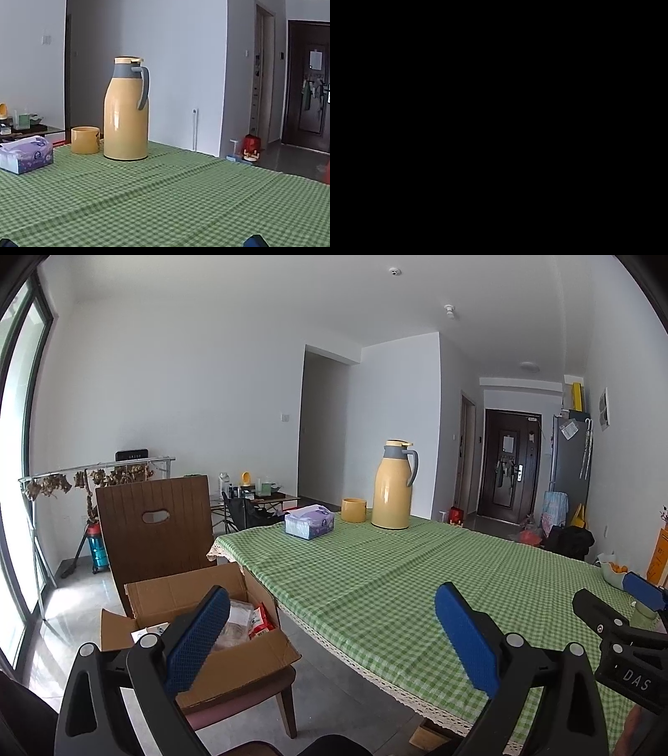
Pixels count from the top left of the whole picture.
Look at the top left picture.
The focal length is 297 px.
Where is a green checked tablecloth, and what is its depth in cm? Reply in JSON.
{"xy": [182, 223], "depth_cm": 52.6}
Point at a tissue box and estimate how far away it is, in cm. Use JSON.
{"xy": [26, 154], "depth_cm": 76.2}
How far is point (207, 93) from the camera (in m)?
3.16
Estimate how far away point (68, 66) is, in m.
4.75
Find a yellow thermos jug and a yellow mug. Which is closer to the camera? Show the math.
Yellow thermos jug: at (127, 110), depth ≈ 87.1 cm
Yellow mug: at (84, 140), depth ≈ 96.0 cm
Comparison: 87.1 < 96.0
Answer: yellow thermos jug
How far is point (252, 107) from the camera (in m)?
3.72
